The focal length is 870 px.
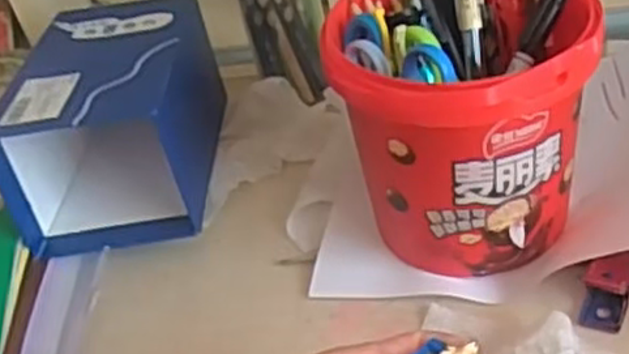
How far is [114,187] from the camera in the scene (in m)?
0.578

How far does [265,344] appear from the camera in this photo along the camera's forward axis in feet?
1.500

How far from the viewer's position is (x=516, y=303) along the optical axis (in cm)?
43.1

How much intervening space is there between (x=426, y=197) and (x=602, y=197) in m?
0.116

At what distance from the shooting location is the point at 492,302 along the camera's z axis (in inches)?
17.18

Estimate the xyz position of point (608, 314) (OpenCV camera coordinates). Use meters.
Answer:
(0.145, 0.068, 0.413)

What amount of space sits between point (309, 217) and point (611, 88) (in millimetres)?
209

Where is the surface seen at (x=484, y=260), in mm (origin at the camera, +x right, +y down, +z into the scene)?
(86, 43, 434)

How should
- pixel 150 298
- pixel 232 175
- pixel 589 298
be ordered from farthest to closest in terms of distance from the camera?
1. pixel 232 175
2. pixel 150 298
3. pixel 589 298

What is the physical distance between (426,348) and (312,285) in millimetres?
154

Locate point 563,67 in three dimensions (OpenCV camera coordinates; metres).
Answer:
(0.108, -0.048, 0.367)

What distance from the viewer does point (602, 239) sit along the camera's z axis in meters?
0.431

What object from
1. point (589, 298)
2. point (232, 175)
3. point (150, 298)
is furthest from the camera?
point (232, 175)

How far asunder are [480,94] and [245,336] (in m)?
0.189

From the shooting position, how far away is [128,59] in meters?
0.514

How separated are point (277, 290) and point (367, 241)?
5.5cm

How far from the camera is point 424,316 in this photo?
440 millimetres

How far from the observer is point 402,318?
0.443 m

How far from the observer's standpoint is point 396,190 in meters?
0.425

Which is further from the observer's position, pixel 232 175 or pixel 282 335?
pixel 232 175

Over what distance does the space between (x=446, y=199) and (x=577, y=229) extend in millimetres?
89

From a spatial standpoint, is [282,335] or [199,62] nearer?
[282,335]

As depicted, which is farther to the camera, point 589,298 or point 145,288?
point 145,288
